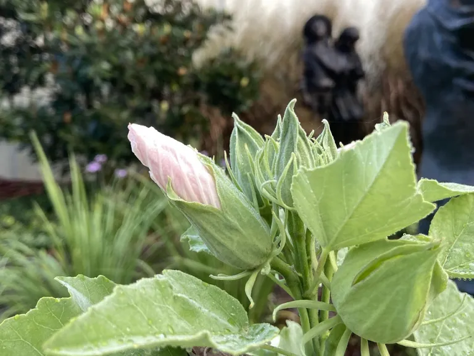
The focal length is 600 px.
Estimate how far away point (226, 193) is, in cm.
23.2
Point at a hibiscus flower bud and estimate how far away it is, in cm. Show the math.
Pixel: (205, 198)
Edges: (133, 124), (265, 261)
Size in pixels = √((265 − 133)² + (261 − 124)²) = 190 px
Real size ≈ 7.3 cm
Depth = focal length × real size / size in pixels = 600 × 7.3 / 190 = 23.1 cm
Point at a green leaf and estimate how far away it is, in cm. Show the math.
Pixel: (162, 320)
Edges: (47, 342), (275, 327)
Size in pixels = √((275 − 47)² + (342 − 327)²) = 228 px
Real size ≈ 7.1 cm
Depth = focal length × real size / size in pixels = 600 × 7.1 / 228 = 18.7 cm
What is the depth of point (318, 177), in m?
0.192
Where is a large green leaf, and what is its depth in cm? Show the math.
Pixel: (361, 191)
Edges: (305, 222), (412, 164)
Size in pixels = √((412 − 305)² + (222 − 164)²) = 122 px
Real size ≈ 3.9 cm
Depth = focal length × real size / size in pixels = 600 × 3.9 / 122 = 19.2 cm
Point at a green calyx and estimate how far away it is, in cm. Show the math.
Pixel: (387, 287)
Edges: (342, 318), (440, 249)
Size in pixels = √((440 − 342)² + (318 − 249)²) = 120 px
Real size ≈ 4.0 cm
Depth = focal length × real size / size in pixels = 600 × 4.0 / 120 = 20.0 cm
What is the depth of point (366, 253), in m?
0.205
